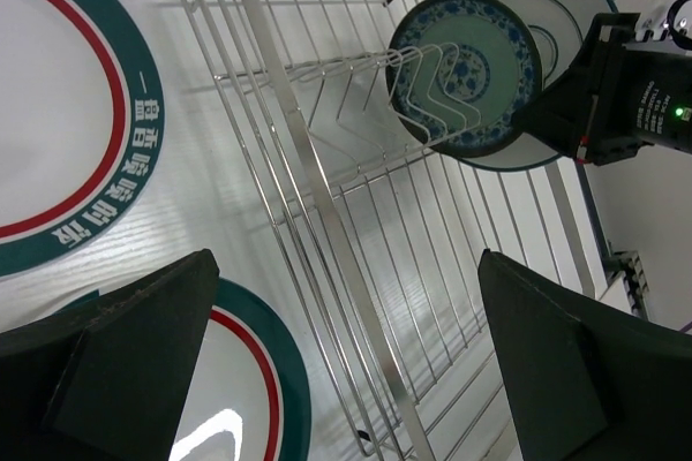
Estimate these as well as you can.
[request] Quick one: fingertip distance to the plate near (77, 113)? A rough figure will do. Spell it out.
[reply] Two hundred six millimetres.
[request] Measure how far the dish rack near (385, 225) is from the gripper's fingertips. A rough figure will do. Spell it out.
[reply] Two hundred eighty-five millimetres.
